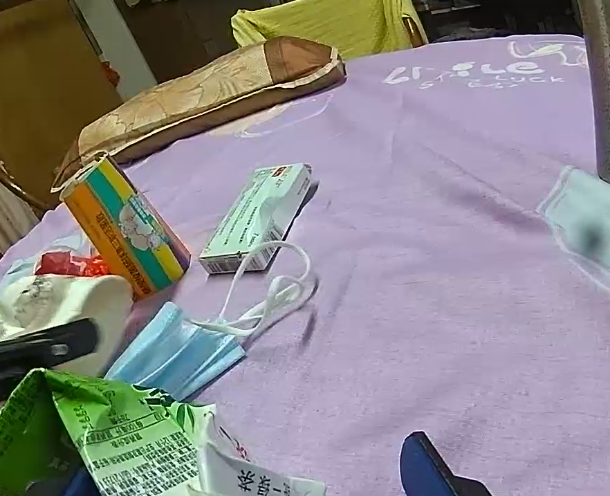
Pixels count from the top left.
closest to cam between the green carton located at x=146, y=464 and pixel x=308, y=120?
green carton located at x=146, y=464
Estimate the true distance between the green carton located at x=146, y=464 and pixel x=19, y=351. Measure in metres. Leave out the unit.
0.085
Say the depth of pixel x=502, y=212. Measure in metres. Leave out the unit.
0.219
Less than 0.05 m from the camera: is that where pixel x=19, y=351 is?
no
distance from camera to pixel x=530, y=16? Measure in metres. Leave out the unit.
1.798
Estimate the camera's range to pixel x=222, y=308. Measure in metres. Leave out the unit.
0.234
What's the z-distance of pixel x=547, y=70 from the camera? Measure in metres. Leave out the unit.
0.436
